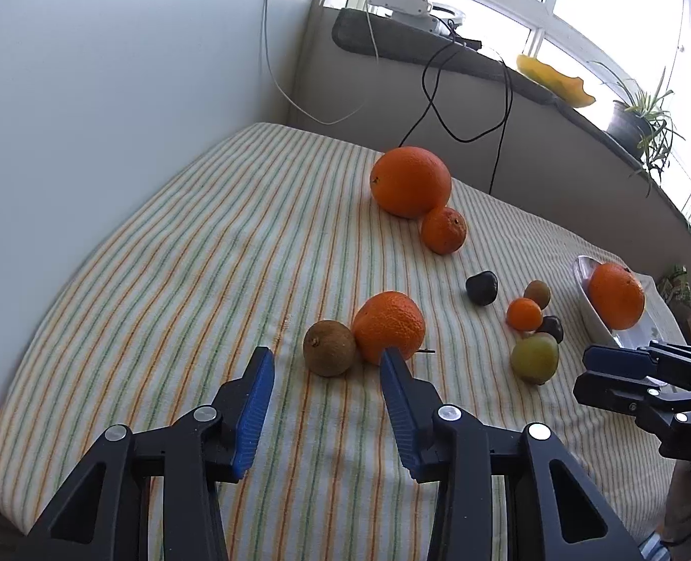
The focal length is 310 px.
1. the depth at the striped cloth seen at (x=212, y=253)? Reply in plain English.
Along the camera's viewing axis, the striped cloth seen at (x=212, y=253) is 7.9 inches out.
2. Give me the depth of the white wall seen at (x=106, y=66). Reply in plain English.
The white wall seen at (x=106, y=66) has a depth from the camera of 4.1 inches.
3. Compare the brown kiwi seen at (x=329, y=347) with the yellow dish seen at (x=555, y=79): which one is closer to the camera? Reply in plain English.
Comparing the brown kiwi seen at (x=329, y=347) and the yellow dish seen at (x=555, y=79), the smaller distance from the camera belongs to the brown kiwi.
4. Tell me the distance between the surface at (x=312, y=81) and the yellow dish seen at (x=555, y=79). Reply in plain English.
The distance separating the surface at (x=312, y=81) and the yellow dish seen at (x=555, y=79) is roughly 18.7 inches.
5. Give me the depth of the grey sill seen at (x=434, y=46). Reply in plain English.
The distance between the camera and the grey sill seen at (x=434, y=46) comes out to 15.8 inches.
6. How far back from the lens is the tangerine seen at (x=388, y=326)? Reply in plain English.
The tangerine seen at (x=388, y=326) sits 6.0 inches from the camera.
